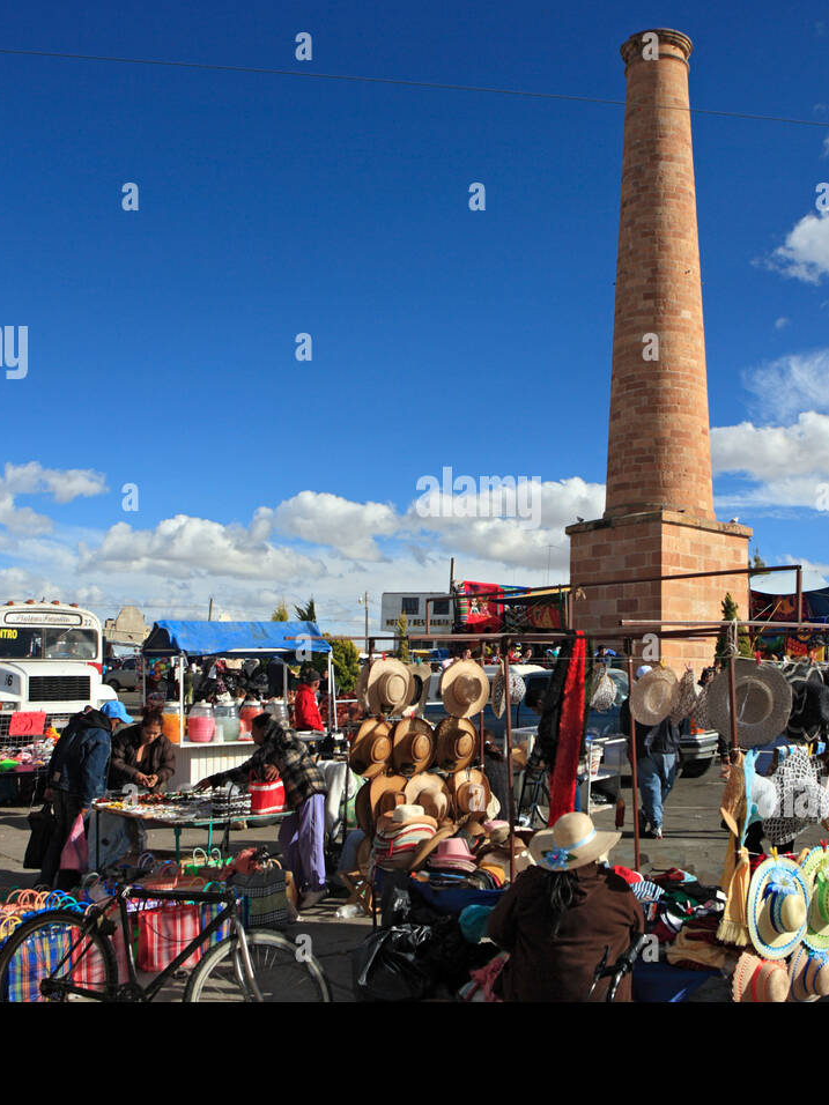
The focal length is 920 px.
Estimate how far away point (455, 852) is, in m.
6.656
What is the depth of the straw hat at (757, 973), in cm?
457.8
